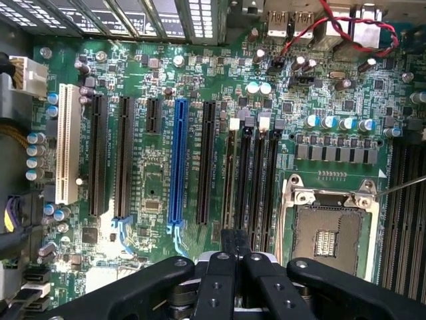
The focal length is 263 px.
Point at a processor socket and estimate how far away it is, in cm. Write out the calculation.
Location: (329, 232)
Opposite edges: (277, 221), (377, 231)
Span in pixels = sqrt((377 - 277)^2 + (231 - 221)^2) = 100 px
True span: about 7.9 cm
Depth = focal length * true span / span in pixels = 263 * 7.9 / 100 = 20.8 cm
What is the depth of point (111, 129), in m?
0.196
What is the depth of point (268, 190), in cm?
19.5
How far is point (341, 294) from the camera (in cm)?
8.6
